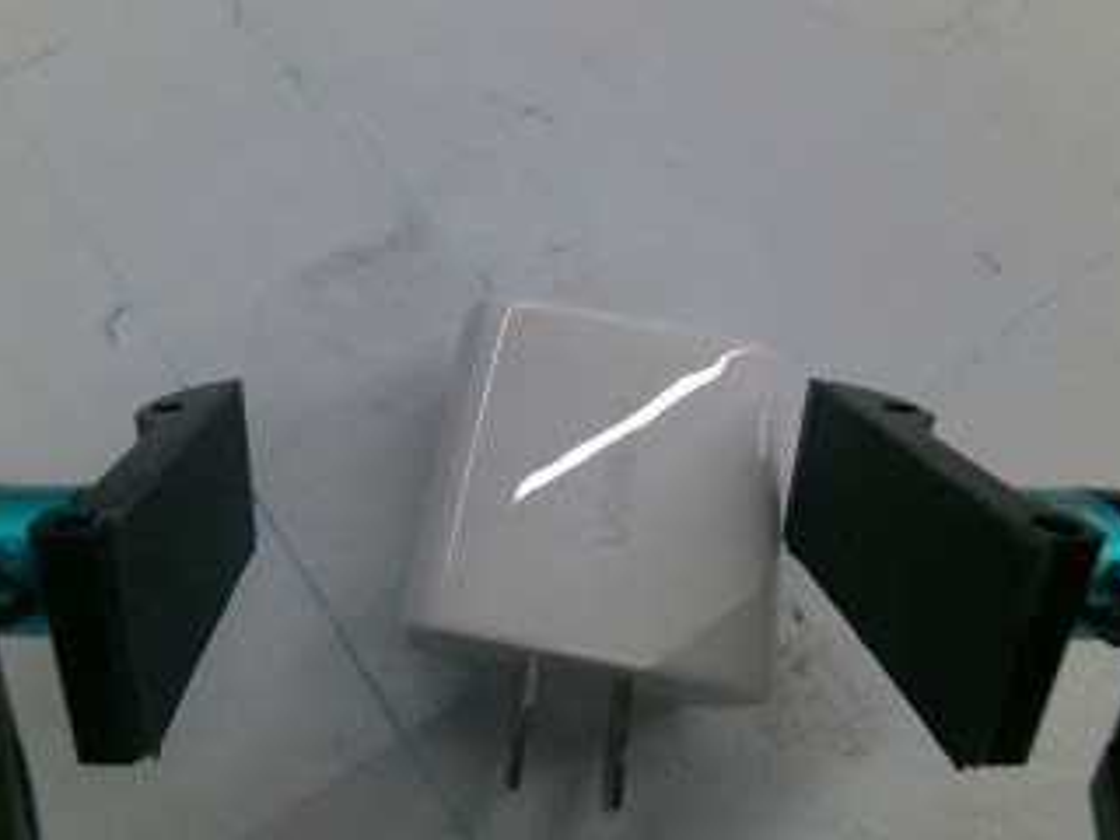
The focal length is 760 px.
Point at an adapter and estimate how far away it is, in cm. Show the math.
Position in the image: (596, 551)
Edges: (420, 525), (774, 592)
Size in pixels = sqrt((774 - 420)**2 + (592 - 525)**2) = 360 px
Real size ~ 4.6 cm
Distance from the camera = focal length * real size / size in pixels = 760 * 4.6 / 360 = 9.7 cm
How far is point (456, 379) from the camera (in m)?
0.107
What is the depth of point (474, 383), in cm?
10.4
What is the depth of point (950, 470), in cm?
7.3
